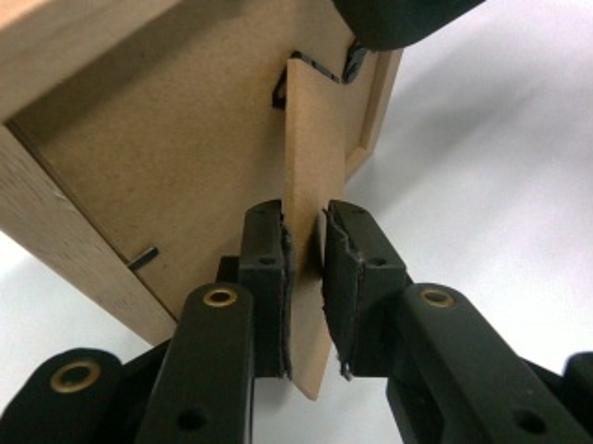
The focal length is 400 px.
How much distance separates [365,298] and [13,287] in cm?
14.6

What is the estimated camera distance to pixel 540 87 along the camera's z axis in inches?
7.93

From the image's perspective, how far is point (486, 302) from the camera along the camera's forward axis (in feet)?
0.485

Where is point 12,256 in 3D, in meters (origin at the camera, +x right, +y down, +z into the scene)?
(-0.117, 0.014, 0.155)

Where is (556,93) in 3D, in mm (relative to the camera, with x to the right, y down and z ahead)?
(123, -61, 200)

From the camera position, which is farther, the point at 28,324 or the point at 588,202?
the point at 588,202

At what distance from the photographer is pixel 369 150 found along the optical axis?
7.05 inches

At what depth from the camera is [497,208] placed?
16.8 centimetres

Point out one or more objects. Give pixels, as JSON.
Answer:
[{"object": "thin brown fibreboard easel leg", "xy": [310, 176]}]

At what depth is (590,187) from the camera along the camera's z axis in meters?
0.173

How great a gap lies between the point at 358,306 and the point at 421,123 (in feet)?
0.458

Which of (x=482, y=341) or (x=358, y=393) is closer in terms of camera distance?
(x=482, y=341)

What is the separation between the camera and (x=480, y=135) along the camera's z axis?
0.187 m

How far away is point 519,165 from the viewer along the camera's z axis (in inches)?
7.04

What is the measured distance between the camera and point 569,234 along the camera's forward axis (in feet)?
0.534

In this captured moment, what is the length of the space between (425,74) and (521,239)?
0.094 meters

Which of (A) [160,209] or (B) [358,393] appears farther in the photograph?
(B) [358,393]
